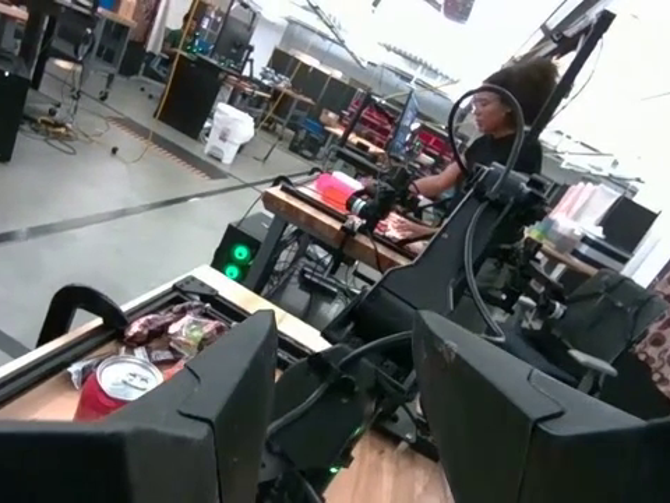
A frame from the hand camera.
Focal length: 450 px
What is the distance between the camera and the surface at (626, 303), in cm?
251.6 cm.
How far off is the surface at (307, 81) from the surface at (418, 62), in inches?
53.8 in.
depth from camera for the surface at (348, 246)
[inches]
67.5 in.
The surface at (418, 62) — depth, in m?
5.424 m.
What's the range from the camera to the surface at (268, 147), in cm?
599.5 cm.
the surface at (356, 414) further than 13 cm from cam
Yes.
